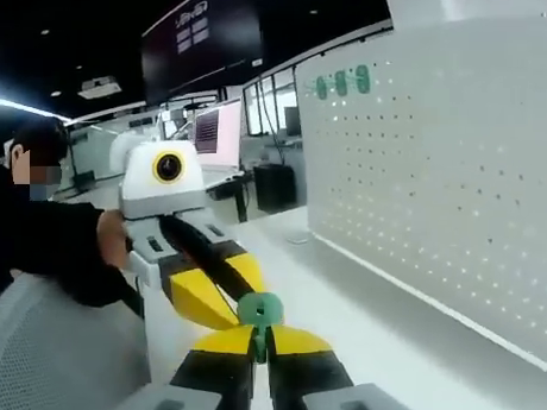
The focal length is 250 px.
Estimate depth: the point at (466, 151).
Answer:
217mm
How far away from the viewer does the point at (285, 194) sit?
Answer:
2732mm
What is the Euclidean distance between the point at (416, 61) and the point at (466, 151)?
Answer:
124mm
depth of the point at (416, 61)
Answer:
236mm
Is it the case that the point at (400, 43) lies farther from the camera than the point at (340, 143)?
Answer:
nope
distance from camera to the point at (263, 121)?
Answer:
5365mm
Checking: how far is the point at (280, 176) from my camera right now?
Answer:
2655mm
